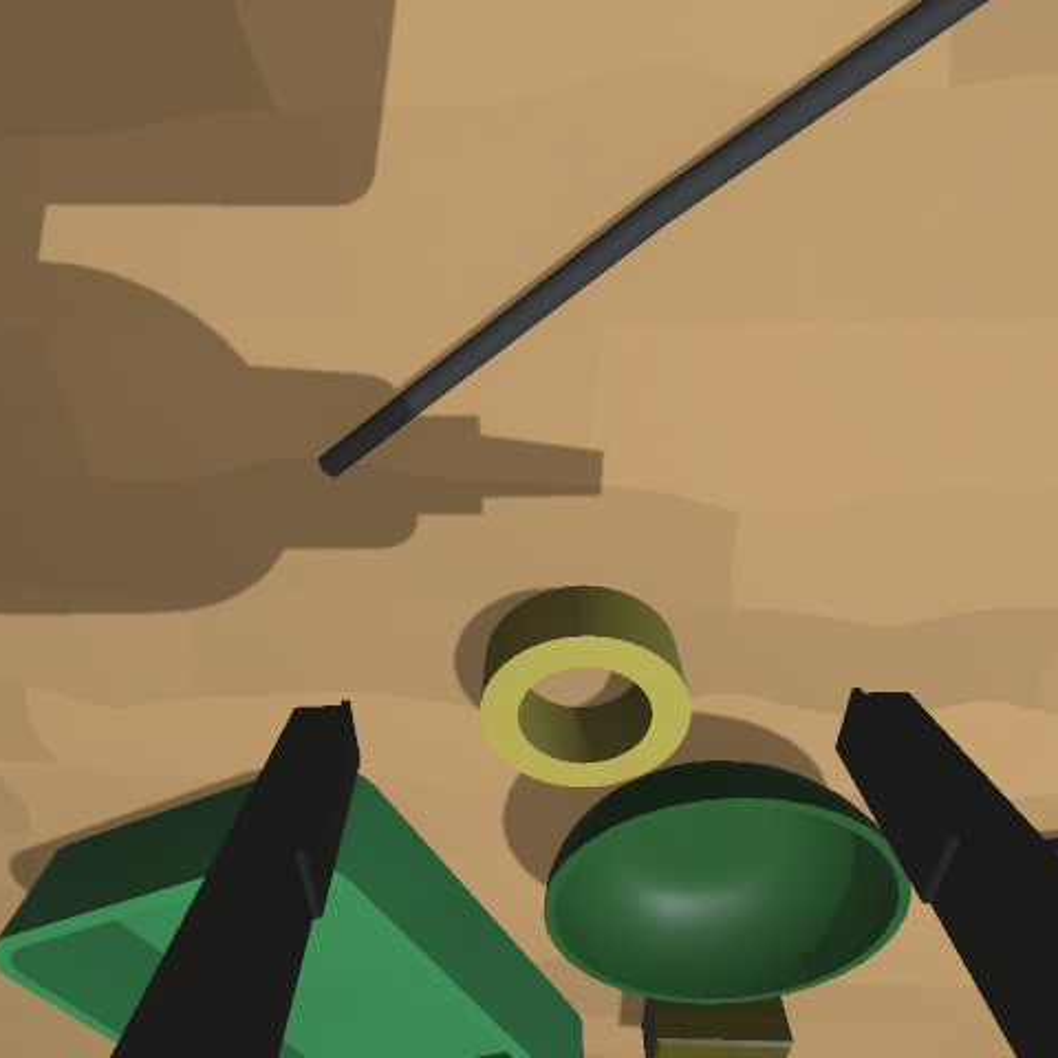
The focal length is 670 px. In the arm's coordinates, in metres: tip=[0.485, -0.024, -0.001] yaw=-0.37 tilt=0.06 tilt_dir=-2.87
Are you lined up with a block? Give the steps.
Block: at (715, 1030)
Going straight down, the gripper lands at: (574, 468)
Offset right in the image ≈ 0.054 m
Offset up in the image ≈ -0.209 m
Image right, in the arm's axes = (cos(yaw), sin(yaw)) = (cos(-0.37), sin(-0.37)) = (0.932, -0.362)
Image up, in the arm's axes = (-sin(yaw), cos(yaw)) = (0.362, 0.932)
Move = offset right × image right + offset up × image up = 0.054 × (0.932, -0.362) + (-0.209) × (0.362, 0.932) = (-0.025, -0.214) m
Goal = tip + move = (0.485, -0.024) + (-0.025, -0.214) = (0.460, -0.238) m
Distance to move = √((-0.025)² + (-0.214)²) = 0.215 m
Lined up (within 0.02 m)? 0.215 ≥ 0.02, so no
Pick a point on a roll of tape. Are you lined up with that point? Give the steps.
Roll of tape: at (591, 730)
Going straight down, the gripper lands at: (574, 468)
Offset right in the image ≈ 0.006 m
Offset up in the image ≈ -0.072 m
Image right, in the arm's axes = (cos(yaw), sin(yaw)) = (cos(-0.37), sin(-0.37)) = (0.932, -0.362)
Image up, in the arm's axes = (-sin(yaw), cos(yaw)) = (0.362, 0.932)
Move = offset right × image right + offset up × image up = 0.006 × (0.932, -0.362) + (-0.072) × (0.362, 0.932) = (-0.020, -0.069) m
Goal = tip + move = (0.485, -0.024) + (-0.020, -0.069) = (0.465, -0.093) m
Distance to move = √((-0.020)² + (-0.069)²) = 0.072 m
Lined up (within 0.02 m)? 0.072 ≥ 0.02, so no
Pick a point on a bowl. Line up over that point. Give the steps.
Bowl: at (724, 884)
Going straight down, the gripper lands at: (574, 468)
Offset right in the image ≈ 0.052 m
Offset up in the image ≈ -0.146 m
Image right, in the arm's axes = (cos(yaw), sin(yaw)) = (cos(-0.37), sin(-0.37)) = (0.932, -0.362)
Image up, in the arm's axes = (-sin(yaw), cos(yaw)) = (0.362, 0.932)
Move = offset right × image right + offset up × image up = 0.052 × (0.932, -0.362) + (-0.146) × (0.362, 0.932) = (-0.004, -0.155) m
Goal = tip + move = (0.485, -0.024) + (-0.004, -0.155) = (0.481, -0.179) m
Distance to move = √((-0.004)² + (-0.155)²) = 0.155 m
Lined up before moving (within 0.02 m)? 0.155 ≥ 0.02, so no
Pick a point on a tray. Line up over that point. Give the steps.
Tray: at (342, 955)
Going straight down, the gripper lands at: (574, 468)
Offset right in the image ≈ -0.081 m
Offset up in the image ≈ -0.199 m
Image right, in the arm's axes = (cos(yaw), sin(yaw)) = (cos(-0.37), sin(-0.37)) = (0.932, -0.362)
Image up, in the arm's axes = (-sin(yaw), cos(yaw)) = (0.362, 0.932)
Move = offset right × image right + offset up × image up = -0.081 × (0.932, -0.362) + (-0.199) × (0.362, 0.932) = (-0.148, -0.156) m
Goal = tip + move = (0.485, -0.024) + (-0.148, -0.156) = (0.337, -0.180) m
Distance to move = √((-0.148)² + (-0.156)²) = 0.215 m
Lined up before moving (within 0.02 m)? 0.215 ≥ 0.02, so no
